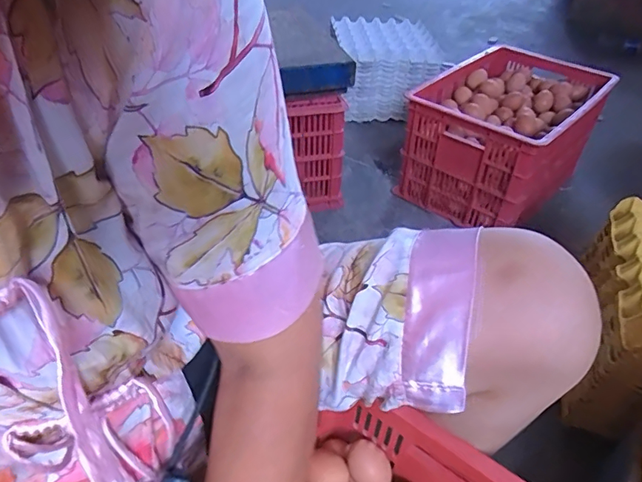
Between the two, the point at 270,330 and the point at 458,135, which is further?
the point at 458,135

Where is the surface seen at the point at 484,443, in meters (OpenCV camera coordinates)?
(0.157, 0.195, 0.453)

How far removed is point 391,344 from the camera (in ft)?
1.144

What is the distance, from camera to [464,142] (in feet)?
3.299

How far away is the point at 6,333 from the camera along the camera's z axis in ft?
0.615

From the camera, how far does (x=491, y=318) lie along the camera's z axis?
1.024 feet

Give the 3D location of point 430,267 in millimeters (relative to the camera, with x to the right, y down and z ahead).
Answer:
(79, 19, 339)

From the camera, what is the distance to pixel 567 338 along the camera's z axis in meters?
0.303

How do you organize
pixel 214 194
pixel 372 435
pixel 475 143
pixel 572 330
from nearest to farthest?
pixel 214 194
pixel 572 330
pixel 372 435
pixel 475 143

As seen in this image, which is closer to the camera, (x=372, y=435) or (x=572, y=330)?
(x=572, y=330)

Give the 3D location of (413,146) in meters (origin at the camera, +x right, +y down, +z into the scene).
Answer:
(0.216, -0.219, 1.097)

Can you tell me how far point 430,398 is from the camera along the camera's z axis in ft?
1.202

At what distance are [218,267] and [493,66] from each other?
1.239 m

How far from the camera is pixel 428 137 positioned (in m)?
1.055

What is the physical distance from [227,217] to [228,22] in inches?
3.30

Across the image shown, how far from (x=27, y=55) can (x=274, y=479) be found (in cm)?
24.7

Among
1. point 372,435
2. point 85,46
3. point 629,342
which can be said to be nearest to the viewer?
point 85,46

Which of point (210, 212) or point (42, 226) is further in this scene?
point (210, 212)

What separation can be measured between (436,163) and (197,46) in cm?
95.2

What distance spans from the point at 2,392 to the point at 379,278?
0.781 ft

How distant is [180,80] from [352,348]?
0.249 metres

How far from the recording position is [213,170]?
207 millimetres

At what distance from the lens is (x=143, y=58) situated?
0.168 metres
